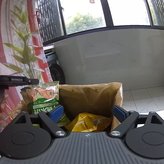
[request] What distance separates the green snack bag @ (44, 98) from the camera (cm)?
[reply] Maybe 25.6 cm.
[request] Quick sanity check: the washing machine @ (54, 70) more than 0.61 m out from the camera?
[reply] Yep.
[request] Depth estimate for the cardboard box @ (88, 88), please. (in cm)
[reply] It's 28.2 cm away.
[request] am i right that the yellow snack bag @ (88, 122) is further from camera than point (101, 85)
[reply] Nope.
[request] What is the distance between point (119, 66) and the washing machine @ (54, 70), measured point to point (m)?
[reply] ~0.957 m
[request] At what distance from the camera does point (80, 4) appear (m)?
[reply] I'd say 1.156 m.
